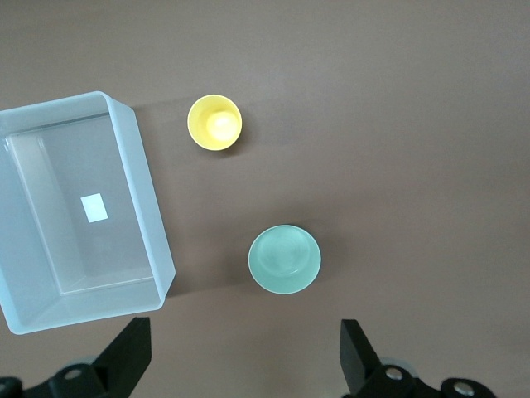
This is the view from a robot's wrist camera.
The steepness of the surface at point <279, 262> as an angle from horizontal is 1°.
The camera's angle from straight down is 10°.
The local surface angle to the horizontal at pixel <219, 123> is 5°.
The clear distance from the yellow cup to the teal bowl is 6 inches.
